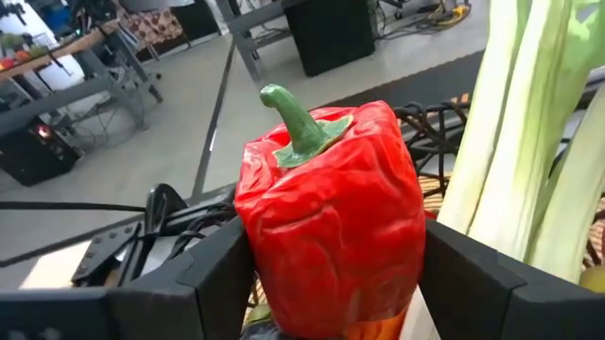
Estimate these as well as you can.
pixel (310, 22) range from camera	2.19 m
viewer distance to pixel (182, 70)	3.71 m
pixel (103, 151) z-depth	2.73 m
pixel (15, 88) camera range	2.61 m
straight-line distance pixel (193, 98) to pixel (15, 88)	1.45 m
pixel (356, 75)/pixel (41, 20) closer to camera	pixel (356, 75)
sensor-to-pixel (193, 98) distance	2.97 m
